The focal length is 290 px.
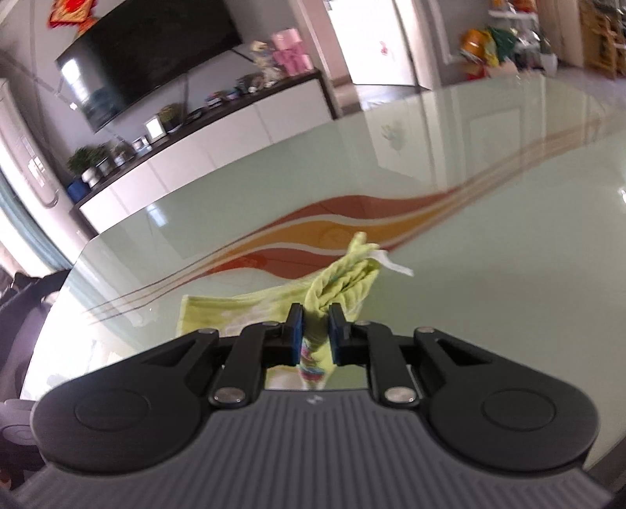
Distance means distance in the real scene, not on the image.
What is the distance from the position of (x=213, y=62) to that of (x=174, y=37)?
1.073 feet

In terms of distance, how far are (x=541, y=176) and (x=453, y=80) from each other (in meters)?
2.143

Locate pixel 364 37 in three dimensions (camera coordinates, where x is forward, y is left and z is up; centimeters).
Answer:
(212.5, -43.8, 184.0)

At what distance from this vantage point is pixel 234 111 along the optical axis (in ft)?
4.918

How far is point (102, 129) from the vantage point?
1.639m

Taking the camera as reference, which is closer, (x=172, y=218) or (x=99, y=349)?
(x=99, y=349)

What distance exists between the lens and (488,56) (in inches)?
59.59

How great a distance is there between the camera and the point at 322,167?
45.4 cm

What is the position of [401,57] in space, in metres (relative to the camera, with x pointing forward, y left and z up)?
(2.005, -0.710, 1.533)

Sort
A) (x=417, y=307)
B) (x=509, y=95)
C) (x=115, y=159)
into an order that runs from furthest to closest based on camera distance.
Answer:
(x=115, y=159), (x=509, y=95), (x=417, y=307)

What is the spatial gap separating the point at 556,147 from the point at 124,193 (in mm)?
2192

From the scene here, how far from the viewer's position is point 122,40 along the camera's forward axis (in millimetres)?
1220

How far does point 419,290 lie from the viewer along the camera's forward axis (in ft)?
0.772

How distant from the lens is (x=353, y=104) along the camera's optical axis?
7.962ft

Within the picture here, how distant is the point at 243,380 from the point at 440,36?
2.400 m

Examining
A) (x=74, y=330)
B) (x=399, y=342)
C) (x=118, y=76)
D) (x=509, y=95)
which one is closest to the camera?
(x=399, y=342)

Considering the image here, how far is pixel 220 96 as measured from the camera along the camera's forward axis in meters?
1.674

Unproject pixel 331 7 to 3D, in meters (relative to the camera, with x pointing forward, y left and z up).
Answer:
(2.082, -0.149, 2.198)

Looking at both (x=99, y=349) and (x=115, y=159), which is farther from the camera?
(x=115, y=159)

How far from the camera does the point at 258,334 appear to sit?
9.1 centimetres

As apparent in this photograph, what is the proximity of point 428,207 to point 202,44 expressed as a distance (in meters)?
1.806

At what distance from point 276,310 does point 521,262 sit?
22.2 cm

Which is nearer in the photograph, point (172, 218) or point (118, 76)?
point (172, 218)
